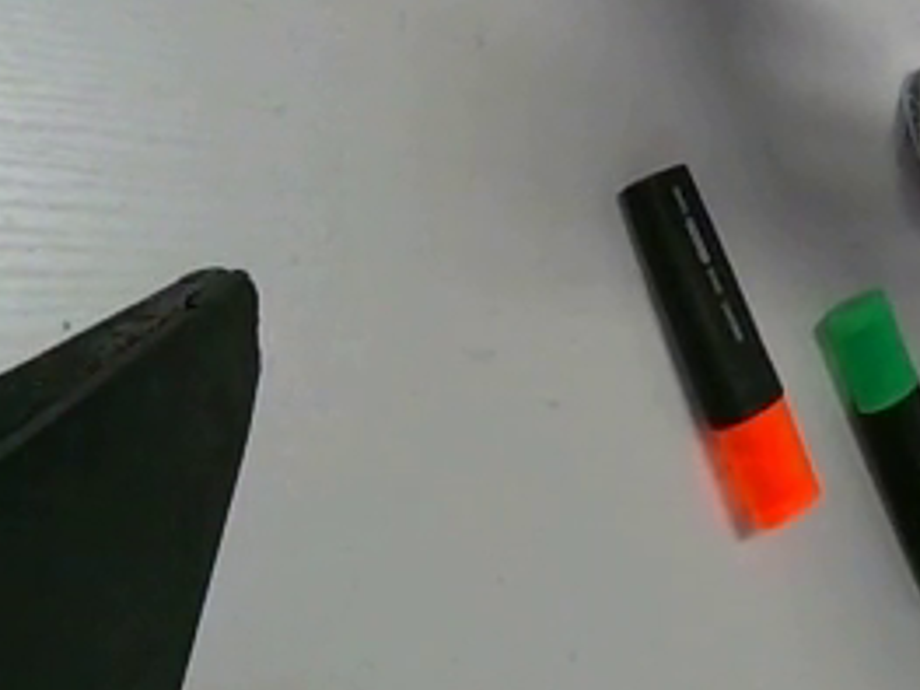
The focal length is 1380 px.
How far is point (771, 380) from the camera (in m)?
0.395
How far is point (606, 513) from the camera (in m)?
0.362
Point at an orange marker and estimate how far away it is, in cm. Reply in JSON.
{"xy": [760, 460], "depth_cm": 38.9}
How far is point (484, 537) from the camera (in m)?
0.334
